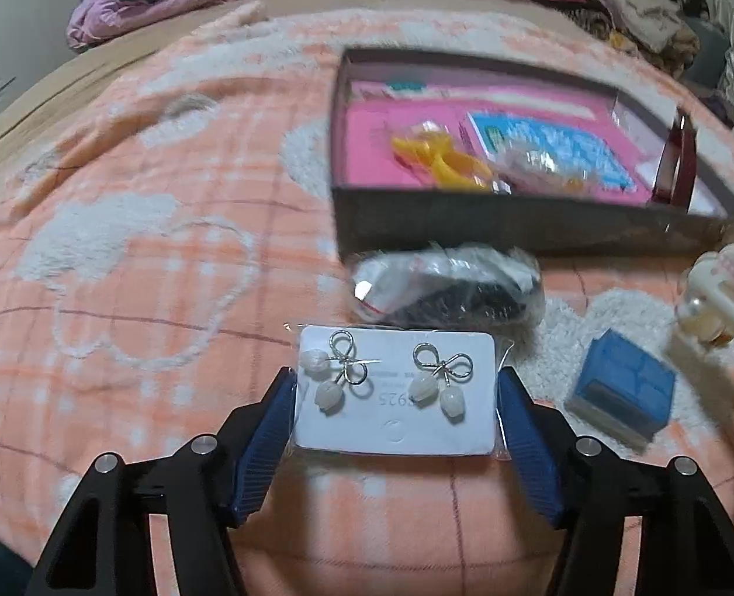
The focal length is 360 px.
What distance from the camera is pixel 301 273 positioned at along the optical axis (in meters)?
0.16

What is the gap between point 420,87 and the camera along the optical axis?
0.29m

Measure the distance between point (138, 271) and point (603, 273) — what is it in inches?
9.54

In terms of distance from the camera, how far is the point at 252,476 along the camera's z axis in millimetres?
75

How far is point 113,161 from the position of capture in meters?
0.23

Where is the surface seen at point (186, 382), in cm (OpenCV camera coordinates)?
(-7.3, 3.4, 13.0)

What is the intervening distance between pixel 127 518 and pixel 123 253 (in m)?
0.15

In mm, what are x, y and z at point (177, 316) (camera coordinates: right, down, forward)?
(-85, 9, 144)

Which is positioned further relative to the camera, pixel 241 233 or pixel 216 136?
pixel 216 136

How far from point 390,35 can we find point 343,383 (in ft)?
1.71

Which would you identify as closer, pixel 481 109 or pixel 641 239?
pixel 641 239

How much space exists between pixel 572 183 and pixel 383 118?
145mm

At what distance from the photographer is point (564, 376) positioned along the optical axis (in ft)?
0.44

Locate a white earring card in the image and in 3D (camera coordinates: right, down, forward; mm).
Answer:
(398, 396), at (9, 30, 107)

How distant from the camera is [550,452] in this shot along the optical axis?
71mm

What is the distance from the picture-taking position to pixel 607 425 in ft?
0.38

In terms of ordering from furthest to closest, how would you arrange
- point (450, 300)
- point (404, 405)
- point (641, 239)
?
point (641, 239)
point (450, 300)
point (404, 405)

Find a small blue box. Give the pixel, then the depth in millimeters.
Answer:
(620, 388), 106 millimeters

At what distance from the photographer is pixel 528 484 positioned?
3.00 inches
